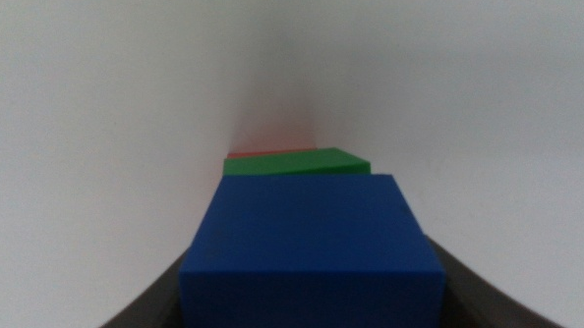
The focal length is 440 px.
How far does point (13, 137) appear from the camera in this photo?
9.43 inches

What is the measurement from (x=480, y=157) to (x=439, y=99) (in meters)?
0.042

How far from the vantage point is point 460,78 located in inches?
10.00

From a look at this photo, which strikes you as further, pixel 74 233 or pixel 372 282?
pixel 74 233

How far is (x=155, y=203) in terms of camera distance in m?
0.250

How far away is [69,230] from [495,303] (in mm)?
232

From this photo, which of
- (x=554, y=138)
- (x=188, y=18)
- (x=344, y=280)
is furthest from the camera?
(x=554, y=138)

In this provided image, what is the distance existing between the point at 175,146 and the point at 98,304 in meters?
0.102

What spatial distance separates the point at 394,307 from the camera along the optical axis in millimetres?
96

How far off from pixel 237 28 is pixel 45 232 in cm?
15.4

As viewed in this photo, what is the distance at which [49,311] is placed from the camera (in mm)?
254

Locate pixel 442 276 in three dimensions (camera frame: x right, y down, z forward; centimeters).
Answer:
(3.1, 2.3, 9.1)

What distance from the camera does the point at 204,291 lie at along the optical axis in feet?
0.325

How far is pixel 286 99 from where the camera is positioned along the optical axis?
24.7cm

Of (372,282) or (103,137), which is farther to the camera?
(103,137)

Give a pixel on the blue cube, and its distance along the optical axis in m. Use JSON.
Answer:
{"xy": [313, 249], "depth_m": 0.100}

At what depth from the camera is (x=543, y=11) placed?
252mm

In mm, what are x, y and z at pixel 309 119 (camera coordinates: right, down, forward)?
(10, -25, 250)
